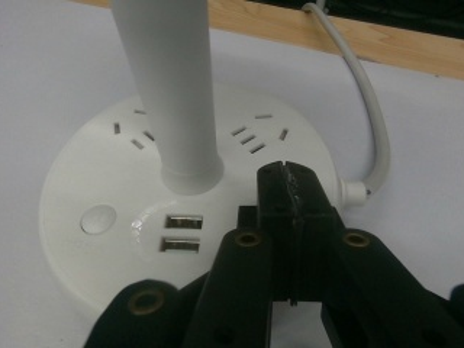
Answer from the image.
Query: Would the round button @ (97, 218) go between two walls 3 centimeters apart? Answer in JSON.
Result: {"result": true}
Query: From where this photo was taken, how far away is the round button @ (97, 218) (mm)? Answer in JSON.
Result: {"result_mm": 112}
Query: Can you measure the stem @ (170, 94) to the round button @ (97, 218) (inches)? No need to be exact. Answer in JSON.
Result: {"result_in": 2}
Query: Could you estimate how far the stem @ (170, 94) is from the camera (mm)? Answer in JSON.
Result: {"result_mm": 86}
